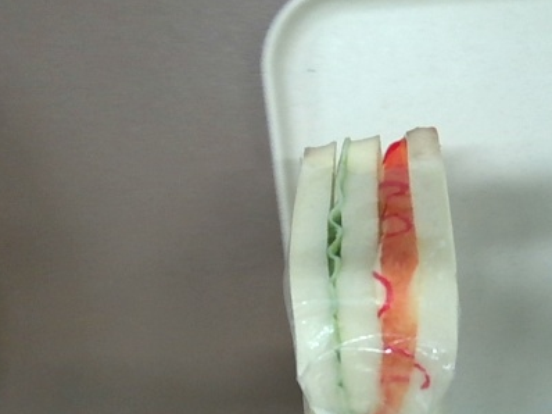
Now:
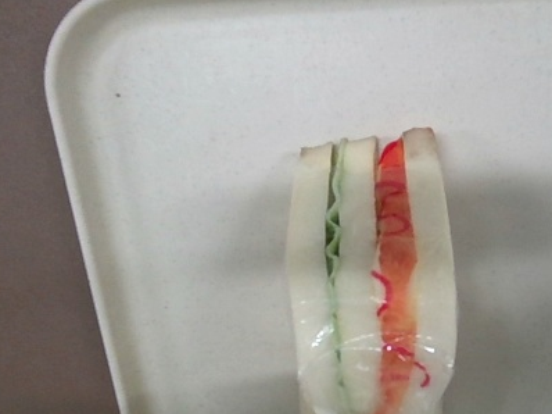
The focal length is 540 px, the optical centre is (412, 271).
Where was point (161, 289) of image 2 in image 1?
hidden
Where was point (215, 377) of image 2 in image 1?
hidden
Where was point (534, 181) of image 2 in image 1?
out of view
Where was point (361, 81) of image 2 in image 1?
[507, 60]
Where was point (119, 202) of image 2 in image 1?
hidden
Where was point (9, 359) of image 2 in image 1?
[207, 283]
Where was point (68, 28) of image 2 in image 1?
[285, 17]
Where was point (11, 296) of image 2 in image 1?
[214, 232]
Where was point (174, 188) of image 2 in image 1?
hidden
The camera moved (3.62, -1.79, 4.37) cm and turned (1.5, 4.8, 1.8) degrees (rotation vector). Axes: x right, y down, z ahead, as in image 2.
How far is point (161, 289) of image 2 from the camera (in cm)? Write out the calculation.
Same point in image 1: hidden, so can't triangulate
Depth by eye ≈ 20.3 cm
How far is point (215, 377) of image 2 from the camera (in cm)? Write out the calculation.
Same point in image 1: hidden, so can't triangulate
Depth by eye ≈ 21.4 cm
